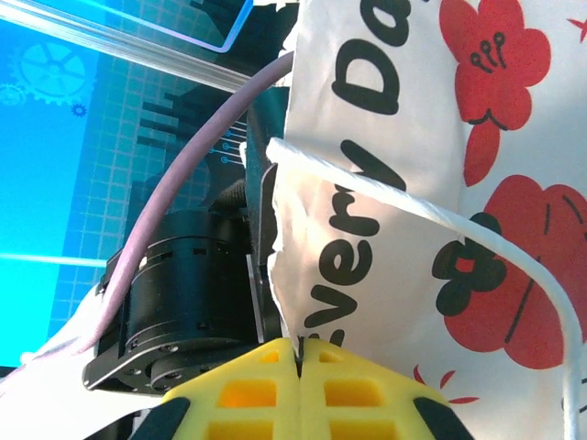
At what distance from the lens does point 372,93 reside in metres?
0.089

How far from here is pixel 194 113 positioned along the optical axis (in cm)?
90.3

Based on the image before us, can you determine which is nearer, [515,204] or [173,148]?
[515,204]

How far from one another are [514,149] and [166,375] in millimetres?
145

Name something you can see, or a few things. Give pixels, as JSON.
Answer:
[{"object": "white cord handle", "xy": [413, 206]}]

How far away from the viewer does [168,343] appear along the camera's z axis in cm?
13.3

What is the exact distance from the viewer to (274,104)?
4.20 inches

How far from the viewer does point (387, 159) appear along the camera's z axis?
0.293ft

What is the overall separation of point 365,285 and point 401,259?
0.039 feet

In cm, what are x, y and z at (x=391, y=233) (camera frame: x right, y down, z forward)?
(2.5, 0.2, 9.3)

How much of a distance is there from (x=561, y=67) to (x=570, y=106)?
1.3cm

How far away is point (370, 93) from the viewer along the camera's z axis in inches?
3.50

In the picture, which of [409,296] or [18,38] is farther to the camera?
[18,38]

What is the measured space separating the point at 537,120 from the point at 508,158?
16 mm

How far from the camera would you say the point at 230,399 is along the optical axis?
0.070 meters

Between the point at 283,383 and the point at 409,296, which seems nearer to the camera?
the point at 283,383

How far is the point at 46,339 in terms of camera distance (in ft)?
2.291

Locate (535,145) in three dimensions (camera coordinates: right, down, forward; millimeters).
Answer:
(74, -24, 110)
